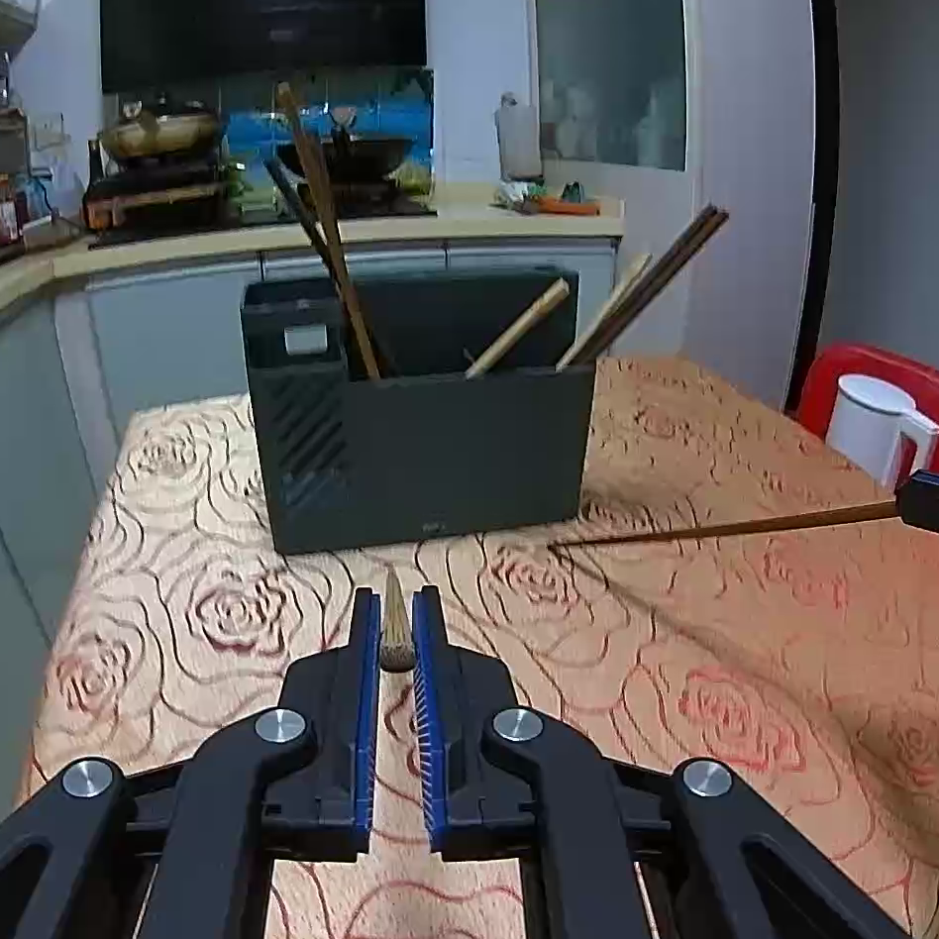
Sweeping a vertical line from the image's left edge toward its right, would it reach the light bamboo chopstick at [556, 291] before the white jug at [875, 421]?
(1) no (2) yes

2

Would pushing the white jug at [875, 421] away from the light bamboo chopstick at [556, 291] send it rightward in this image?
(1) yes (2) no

1

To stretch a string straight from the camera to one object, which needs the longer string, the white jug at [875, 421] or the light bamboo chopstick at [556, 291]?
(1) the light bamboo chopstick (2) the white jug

2

